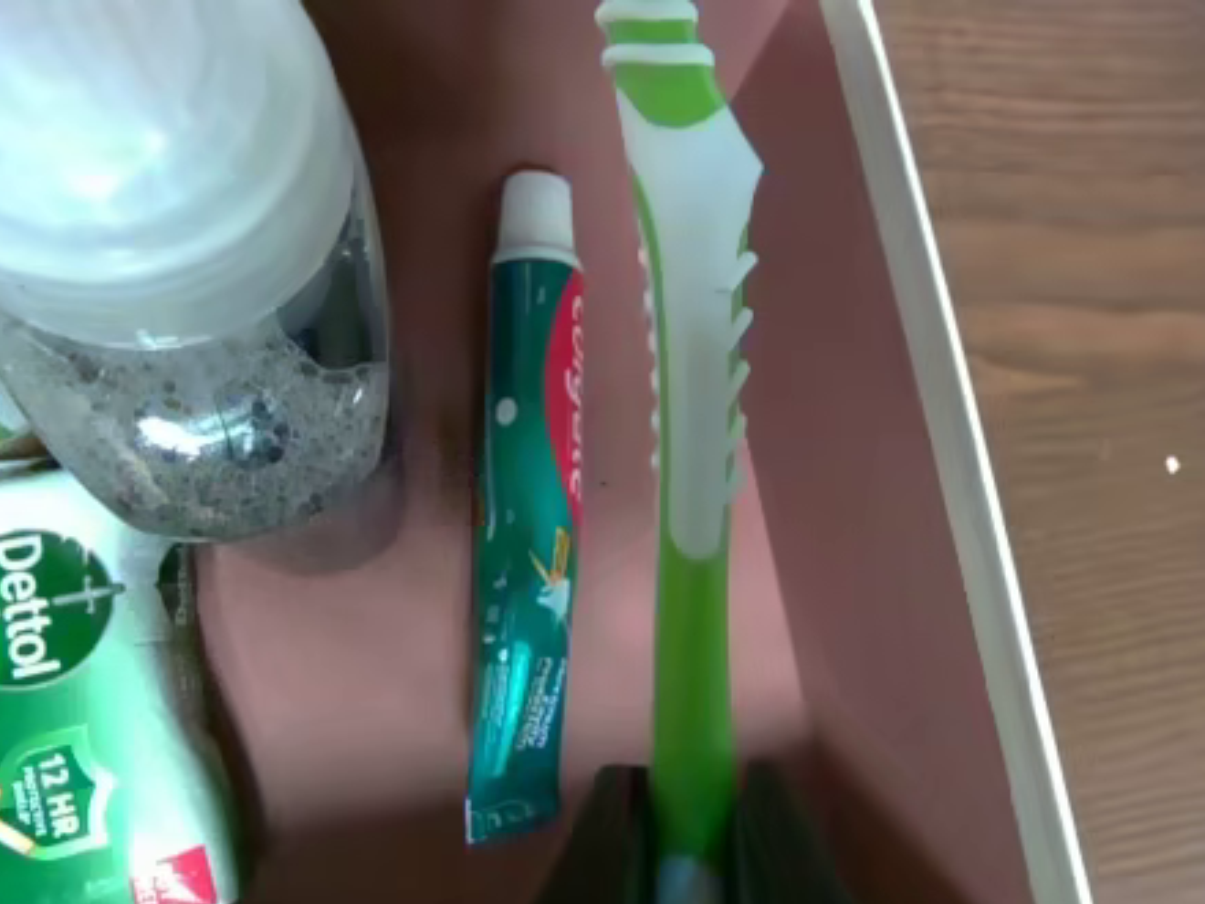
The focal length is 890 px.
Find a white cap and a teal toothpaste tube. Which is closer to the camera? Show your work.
White cap: pixel (102, 146), depth ~ 7.3 cm
Teal toothpaste tube: pixel (529, 467), depth ~ 19.0 cm
Comparison: 7.3 < 19.0
Answer: white cap
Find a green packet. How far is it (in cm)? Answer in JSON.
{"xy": [6, 604], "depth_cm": 15.3}
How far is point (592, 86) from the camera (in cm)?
22.9
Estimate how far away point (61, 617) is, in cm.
15.5
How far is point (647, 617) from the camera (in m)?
0.215
